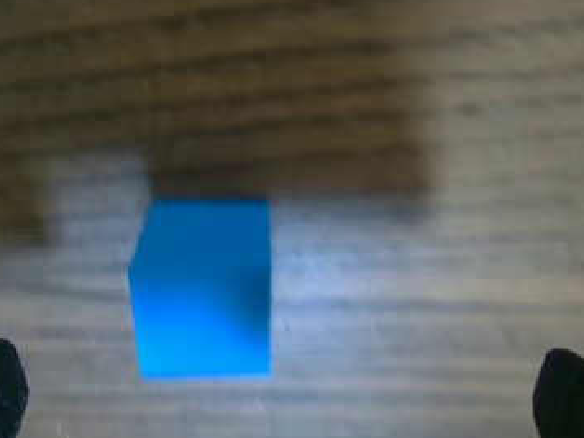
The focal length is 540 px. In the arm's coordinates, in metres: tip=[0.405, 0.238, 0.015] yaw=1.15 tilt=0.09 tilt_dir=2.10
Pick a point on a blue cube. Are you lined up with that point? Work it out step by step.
Blue cube: at (204, 289)
Going straight down, the gripper lands at: (276, 353)
Gap right in the picture ≈ -0.014 m
Gap up in the picture ≈ 0.014 m
Picture right, in the arm's axes = (cos(yaw), sin(yaw)) = (cos(1.15), sin(1.15)) = (0.408, 0.913)
Picture up, in the arm's axes = (-sin(yaw), cos(yaw)) = (-0.913, 0.408)
Move = gap right · picture right + gap up · picture up = -0.014 · (0.408, 0.913) + 0.014 · (-0.913, 0.408) = (-0.018, -0.007) m
Goal = tip + move = (0.405, 0.238) + (-0.018, -0.007) = (0.387, 0.231) m
Distance to move = √((-0.018)² + (-0.007)²) = 0.019 m
Lined up (within 0.02 m)? 0.019 < 0.02, so yes
